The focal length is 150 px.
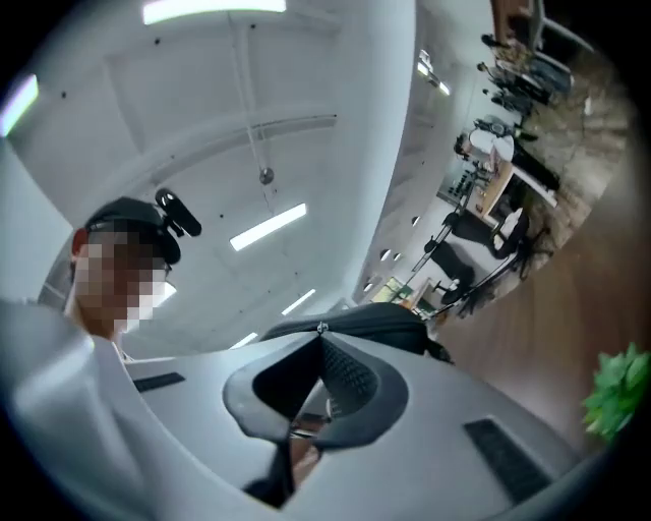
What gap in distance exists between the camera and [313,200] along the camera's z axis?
11.070 ft

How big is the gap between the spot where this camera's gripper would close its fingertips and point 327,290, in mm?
5916

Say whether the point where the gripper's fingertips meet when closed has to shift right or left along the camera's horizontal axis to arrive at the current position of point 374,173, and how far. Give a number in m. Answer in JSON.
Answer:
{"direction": "right", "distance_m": 0.869}

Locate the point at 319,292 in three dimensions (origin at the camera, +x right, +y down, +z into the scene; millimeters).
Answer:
(-127, 1362, 5865)

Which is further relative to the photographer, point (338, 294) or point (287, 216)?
point (338, 294)

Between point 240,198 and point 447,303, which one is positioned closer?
point 447,303

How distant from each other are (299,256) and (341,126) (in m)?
3.32

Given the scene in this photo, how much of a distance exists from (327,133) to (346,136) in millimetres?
435

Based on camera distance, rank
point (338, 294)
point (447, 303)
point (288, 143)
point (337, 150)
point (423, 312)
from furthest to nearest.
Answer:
1. point (338, 294)
2. point (423, 312)
3. point (337, 150)
4. point (288, 143)
5. point (447, 303)

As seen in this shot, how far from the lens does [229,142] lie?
1.51 m

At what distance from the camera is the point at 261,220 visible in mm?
2791

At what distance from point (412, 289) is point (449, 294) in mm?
1150

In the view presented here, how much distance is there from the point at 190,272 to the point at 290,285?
3.10m

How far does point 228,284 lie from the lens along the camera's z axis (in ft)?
10.46

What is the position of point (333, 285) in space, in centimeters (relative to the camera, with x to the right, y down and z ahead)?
(39.2, 110.4, 598.3)

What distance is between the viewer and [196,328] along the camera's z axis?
3.13m

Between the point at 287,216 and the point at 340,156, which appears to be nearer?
the point at 287,216

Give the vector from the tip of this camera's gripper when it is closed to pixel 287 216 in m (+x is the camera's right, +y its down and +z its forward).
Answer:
(-0.504, -0.642, 2.019)

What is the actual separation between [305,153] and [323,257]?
3.56m

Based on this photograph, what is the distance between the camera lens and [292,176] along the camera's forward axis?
2.60 metres

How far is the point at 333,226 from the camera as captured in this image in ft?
13.22

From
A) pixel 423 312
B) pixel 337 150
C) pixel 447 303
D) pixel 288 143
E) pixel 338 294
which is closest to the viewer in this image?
pixel 447 303

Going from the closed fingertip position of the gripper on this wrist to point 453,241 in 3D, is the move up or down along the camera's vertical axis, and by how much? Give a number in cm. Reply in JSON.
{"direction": "up", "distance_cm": 27.5}

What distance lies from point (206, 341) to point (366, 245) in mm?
5332

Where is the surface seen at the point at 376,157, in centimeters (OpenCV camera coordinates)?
(84.7, -158.2, 210.4)

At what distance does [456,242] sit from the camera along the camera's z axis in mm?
1757

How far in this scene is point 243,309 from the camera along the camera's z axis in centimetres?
412.2
